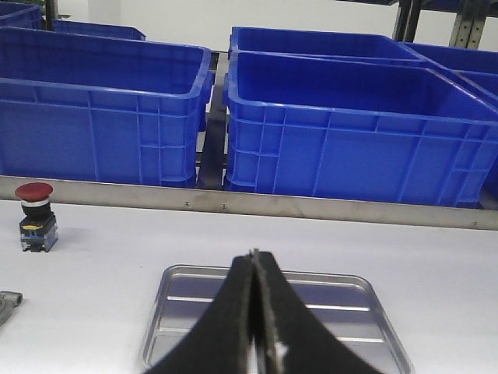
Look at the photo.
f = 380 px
Ignoring left-right and up-down, how far ahead of the fingers along the gripper's axis is the tray at [345, 301] in centimeters? Round it. Spell it out.
Twenty-six centimetres.
Q: lateral offset of the tray at [345, 301] from the end effector's fingertips. (in centimeters) Round it. Spell it out.
Ten centimetres to the right.
